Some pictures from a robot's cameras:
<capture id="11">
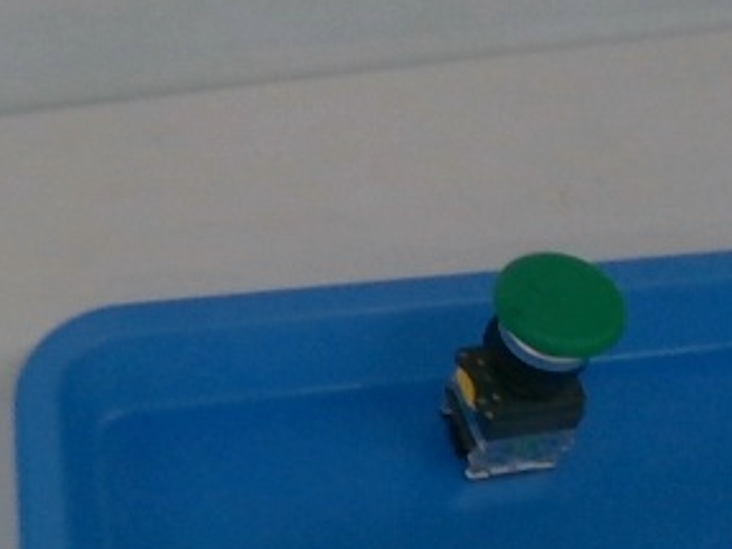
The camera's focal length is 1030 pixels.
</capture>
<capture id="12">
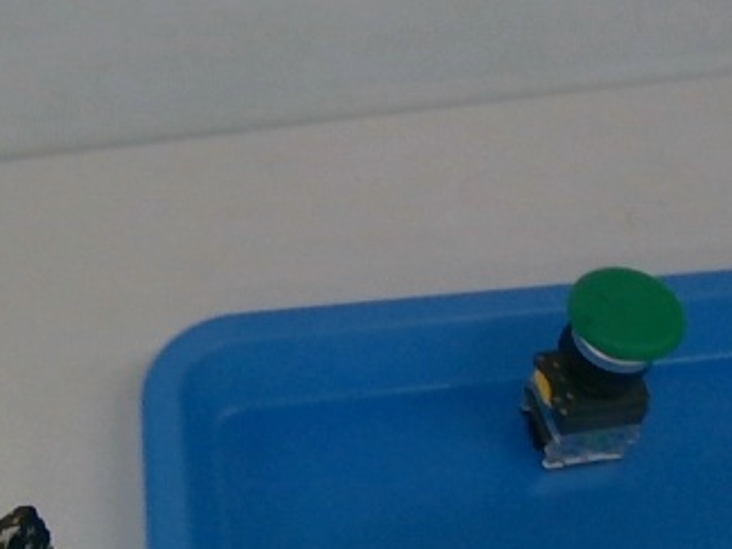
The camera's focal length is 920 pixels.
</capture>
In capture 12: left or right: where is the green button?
right
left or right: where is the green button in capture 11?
right
